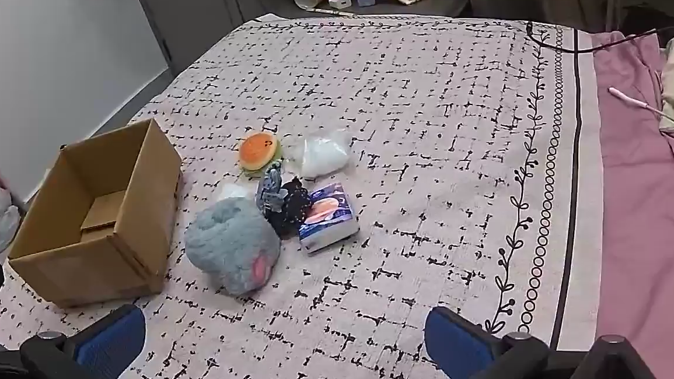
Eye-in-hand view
| distance between the brown cardboard box seen at (84, 212) and the fluffy blue plush seen at (230, 241) (centimetres) | 30.4 |
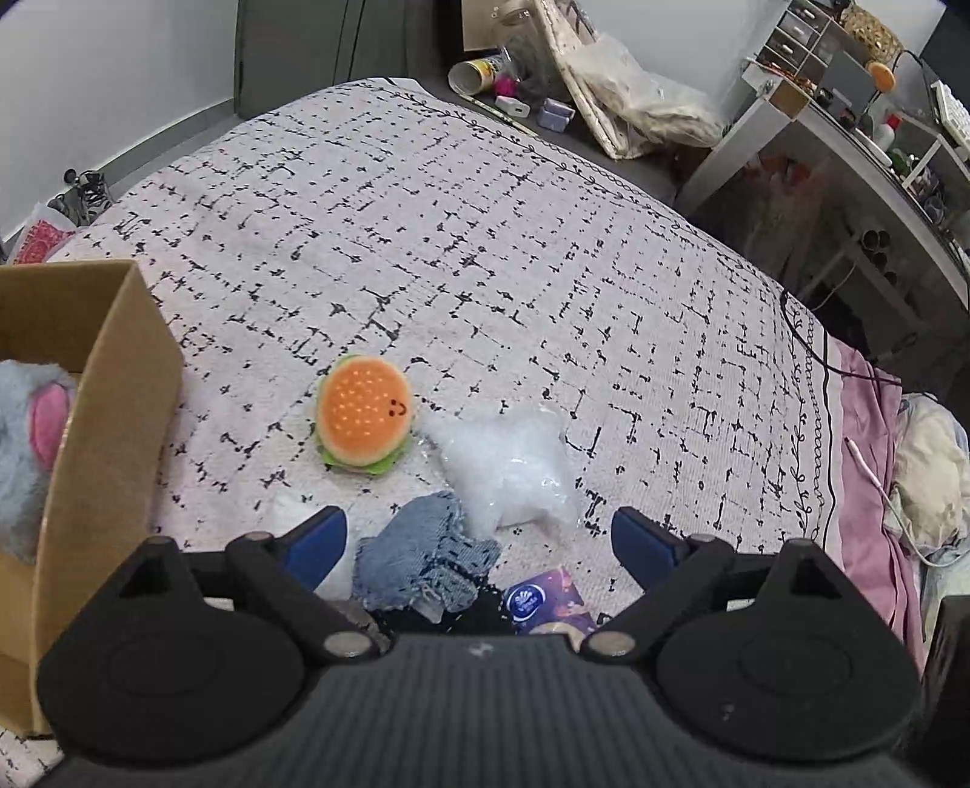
| distance between the blue cloth seen at (422, 556) and the burger plush seen at (365, 403) (centimetres) | 8.2 |
